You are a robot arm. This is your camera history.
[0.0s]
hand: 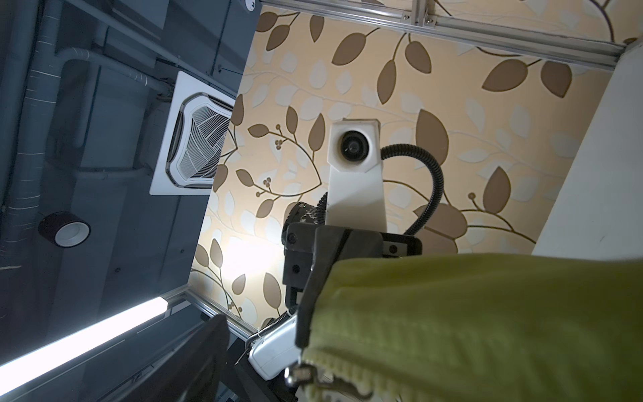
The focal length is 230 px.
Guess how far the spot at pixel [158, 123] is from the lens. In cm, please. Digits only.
184.0
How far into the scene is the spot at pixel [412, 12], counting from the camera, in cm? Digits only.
56.0
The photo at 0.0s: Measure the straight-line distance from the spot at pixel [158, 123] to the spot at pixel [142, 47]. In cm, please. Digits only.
50.0
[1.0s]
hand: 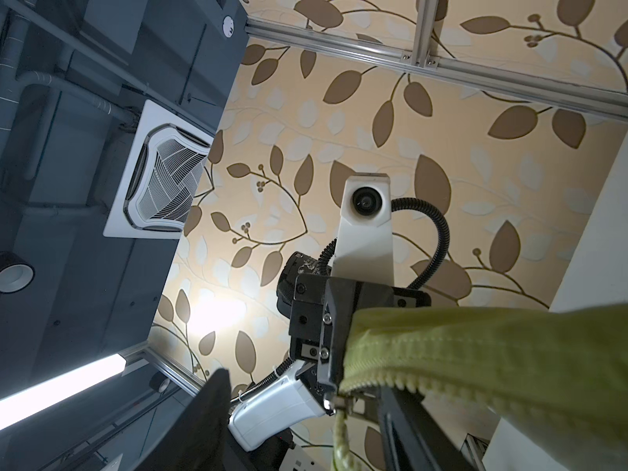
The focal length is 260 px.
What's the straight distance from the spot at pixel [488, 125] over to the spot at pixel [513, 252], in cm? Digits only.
28.3
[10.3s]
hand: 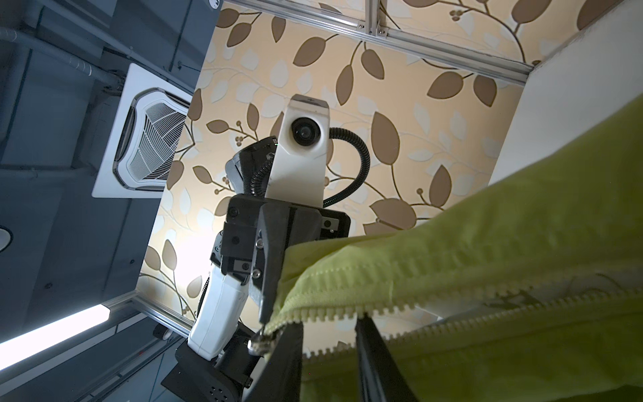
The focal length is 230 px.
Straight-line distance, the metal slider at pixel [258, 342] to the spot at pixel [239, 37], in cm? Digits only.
88.9
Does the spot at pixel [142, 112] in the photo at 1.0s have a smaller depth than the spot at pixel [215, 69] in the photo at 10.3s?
No
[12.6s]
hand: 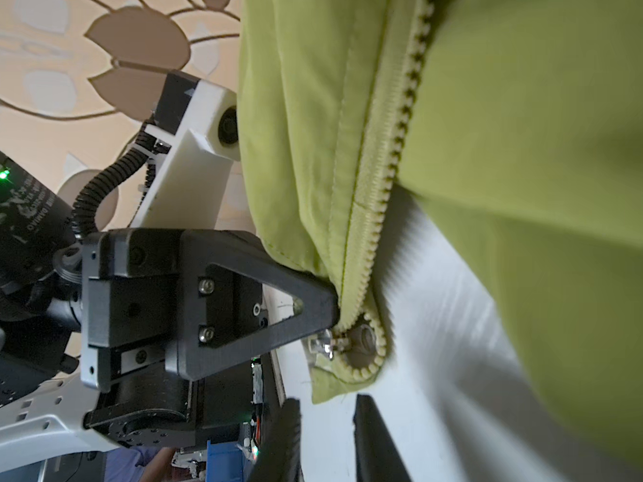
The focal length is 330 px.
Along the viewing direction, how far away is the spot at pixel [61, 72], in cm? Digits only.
46.7
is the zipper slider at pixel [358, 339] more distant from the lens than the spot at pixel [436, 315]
Yes
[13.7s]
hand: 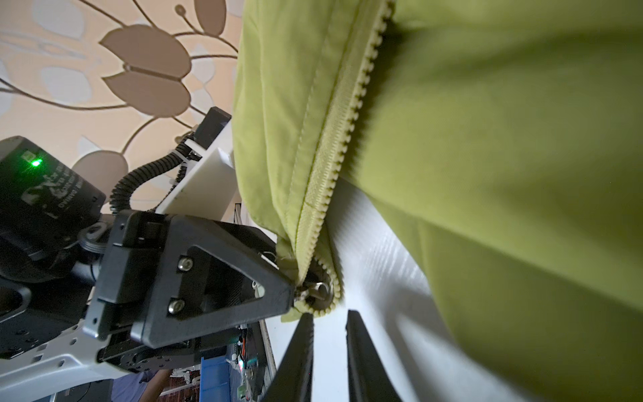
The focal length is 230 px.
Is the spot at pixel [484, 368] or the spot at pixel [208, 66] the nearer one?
spot at pixel [484, 368]
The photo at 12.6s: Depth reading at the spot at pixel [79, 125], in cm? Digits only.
49.6
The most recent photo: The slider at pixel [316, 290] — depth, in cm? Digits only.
12.5
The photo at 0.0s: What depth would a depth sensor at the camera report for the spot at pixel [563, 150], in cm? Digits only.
52.9
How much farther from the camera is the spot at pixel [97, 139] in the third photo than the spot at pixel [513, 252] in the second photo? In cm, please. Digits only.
106.8
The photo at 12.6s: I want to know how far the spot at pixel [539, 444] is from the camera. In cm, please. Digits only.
6.6
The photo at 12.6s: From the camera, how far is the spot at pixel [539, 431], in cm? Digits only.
6.6
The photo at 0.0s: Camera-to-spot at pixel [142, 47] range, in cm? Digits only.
161.9
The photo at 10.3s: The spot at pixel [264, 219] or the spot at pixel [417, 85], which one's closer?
spot at pixel [264, 219]
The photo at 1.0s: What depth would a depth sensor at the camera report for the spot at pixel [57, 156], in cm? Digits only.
156.1
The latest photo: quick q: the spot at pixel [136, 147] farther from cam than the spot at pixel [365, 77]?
Yes
